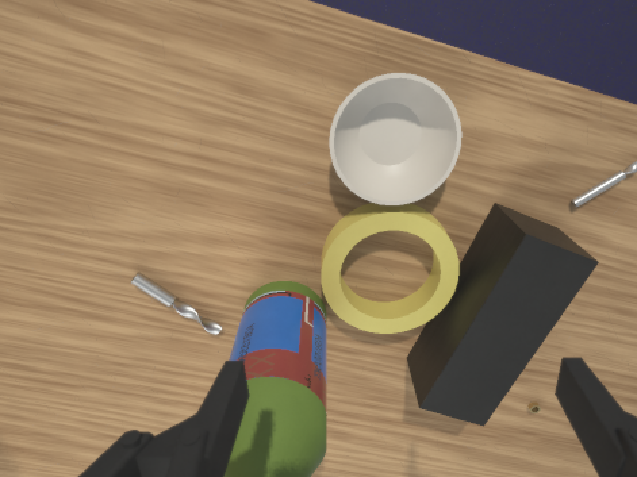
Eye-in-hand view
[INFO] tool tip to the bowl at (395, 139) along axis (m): 0.202
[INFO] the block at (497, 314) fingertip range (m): 0.189
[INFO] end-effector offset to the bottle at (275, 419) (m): left: 0.058; down: 0.087; forward: 0.063
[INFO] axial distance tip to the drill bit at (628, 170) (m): 0.214
